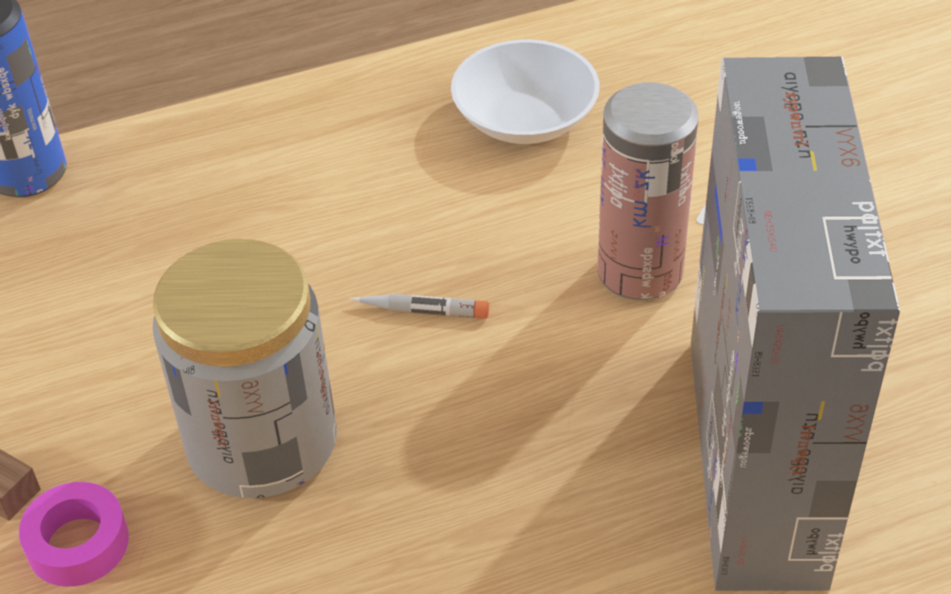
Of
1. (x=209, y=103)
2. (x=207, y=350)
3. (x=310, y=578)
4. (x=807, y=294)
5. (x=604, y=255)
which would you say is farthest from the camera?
(x=209, y=103)

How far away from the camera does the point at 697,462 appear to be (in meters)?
0.867

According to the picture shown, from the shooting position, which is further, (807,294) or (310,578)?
(310,578)

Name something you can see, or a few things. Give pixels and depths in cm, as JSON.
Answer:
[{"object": "can", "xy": [646, 189], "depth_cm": 87.9}, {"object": "box", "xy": [787, 321], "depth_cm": 65.6}]

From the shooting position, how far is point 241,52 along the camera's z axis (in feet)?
8.539

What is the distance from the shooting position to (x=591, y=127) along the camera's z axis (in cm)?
106.2

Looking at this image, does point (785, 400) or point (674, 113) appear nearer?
point (785, 400)

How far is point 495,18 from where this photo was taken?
2.644 metres

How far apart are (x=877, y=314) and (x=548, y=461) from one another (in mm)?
267

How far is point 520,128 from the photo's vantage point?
1.057 m

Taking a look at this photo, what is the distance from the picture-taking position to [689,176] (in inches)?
34.95

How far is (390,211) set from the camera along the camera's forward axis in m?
1.011

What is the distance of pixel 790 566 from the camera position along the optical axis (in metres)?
0.792

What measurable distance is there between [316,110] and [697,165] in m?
0.265

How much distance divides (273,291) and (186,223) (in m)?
0.237

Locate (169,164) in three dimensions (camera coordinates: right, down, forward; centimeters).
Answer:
(-20.6, -8.9, 104.9)

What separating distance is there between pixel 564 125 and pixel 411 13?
1690 millimetres

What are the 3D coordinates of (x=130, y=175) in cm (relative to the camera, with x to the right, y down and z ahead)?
(-23.1, -8.1, 104.3)
